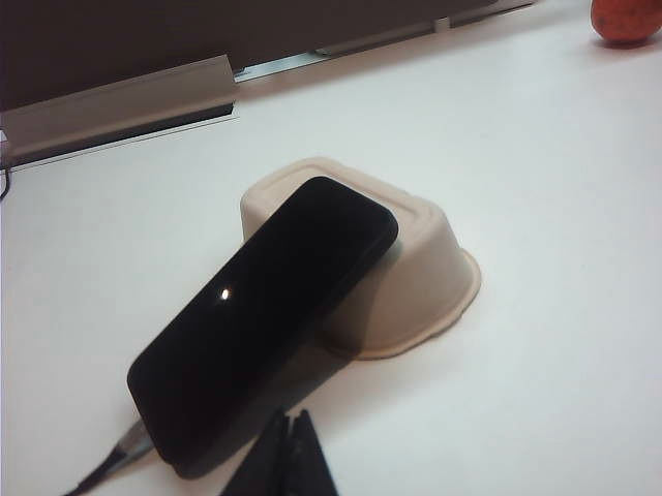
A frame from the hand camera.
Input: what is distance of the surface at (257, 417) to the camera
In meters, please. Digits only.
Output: 0.253
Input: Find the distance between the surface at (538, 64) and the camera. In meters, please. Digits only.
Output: 0.557
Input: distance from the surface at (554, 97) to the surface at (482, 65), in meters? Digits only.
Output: 0.143
